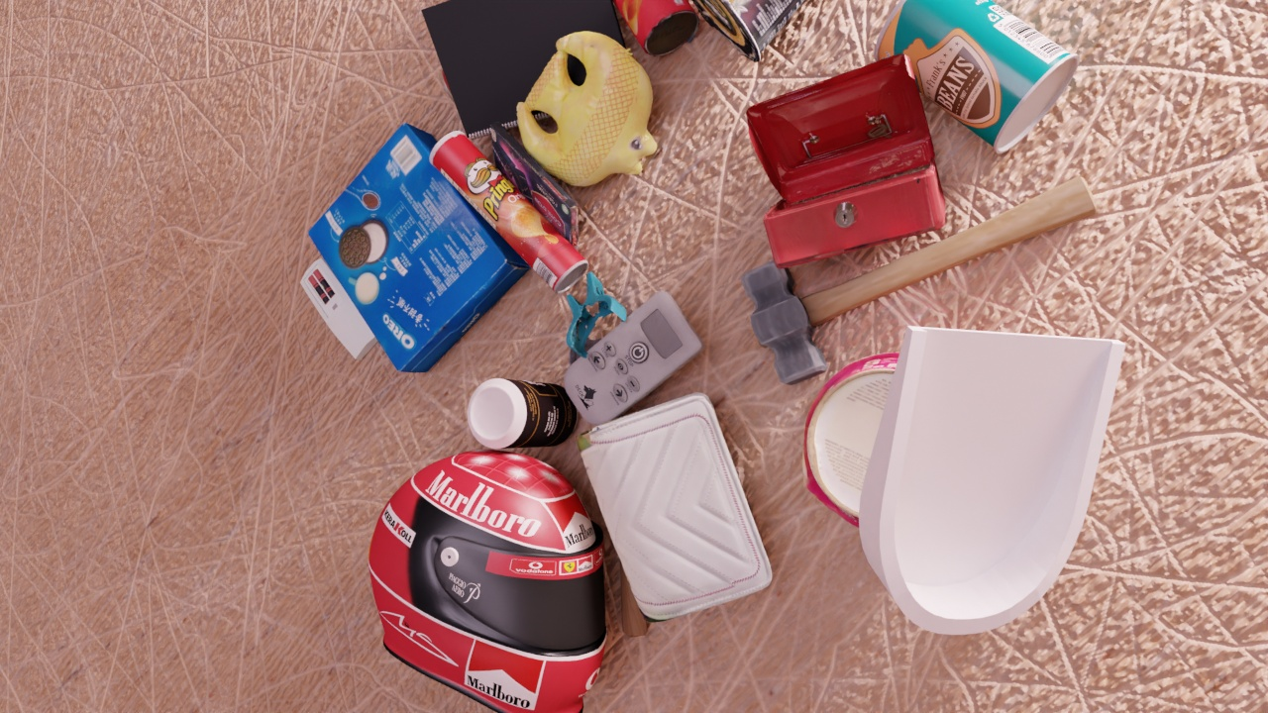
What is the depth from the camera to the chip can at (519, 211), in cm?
102.4
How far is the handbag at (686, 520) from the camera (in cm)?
89.4
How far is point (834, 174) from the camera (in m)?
0.77
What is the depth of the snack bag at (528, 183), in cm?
102.6
